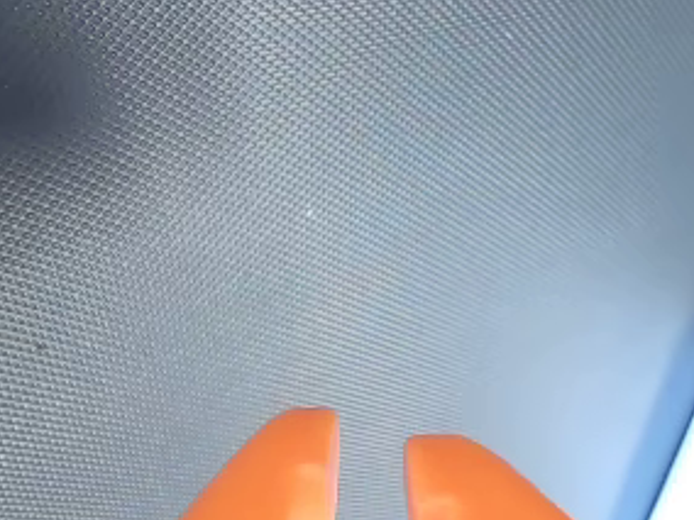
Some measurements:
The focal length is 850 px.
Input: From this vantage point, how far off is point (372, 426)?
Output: 24.3 centimetres
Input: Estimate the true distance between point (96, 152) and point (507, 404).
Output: 17.8 centimetres
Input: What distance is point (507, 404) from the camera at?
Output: 28.0 centimetres
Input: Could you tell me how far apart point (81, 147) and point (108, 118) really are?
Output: 0.7 centimetres
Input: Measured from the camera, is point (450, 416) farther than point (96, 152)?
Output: yes
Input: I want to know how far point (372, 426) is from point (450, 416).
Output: 3.2 centimetres
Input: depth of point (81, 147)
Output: 14.2 centimetres
